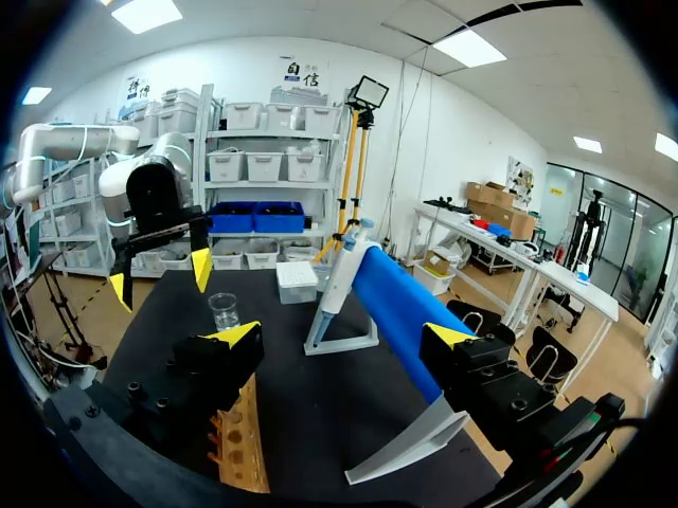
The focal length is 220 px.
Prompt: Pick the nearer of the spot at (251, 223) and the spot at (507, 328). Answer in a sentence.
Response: Out of the spot at (251, 223) and the spot at (507, 328), closest to the camera is the spot at (507, 328).

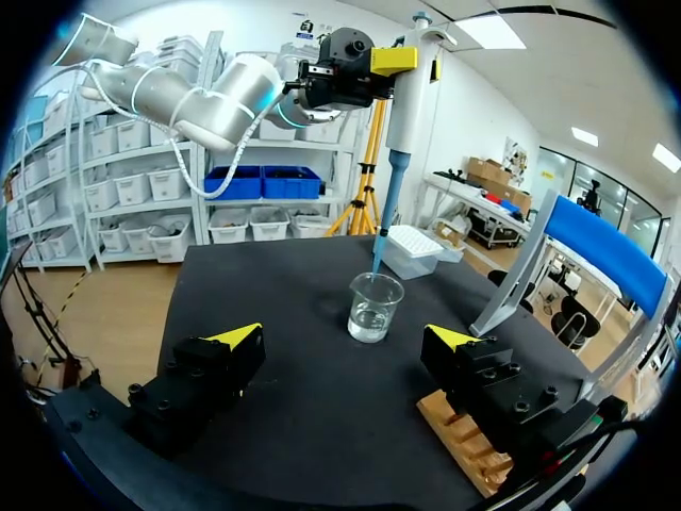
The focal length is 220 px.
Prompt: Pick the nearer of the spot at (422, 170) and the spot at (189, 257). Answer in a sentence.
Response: Out of the spot at (422, 170) and the spot at (189, 257), closest to the camera is the spot at (189, 257).

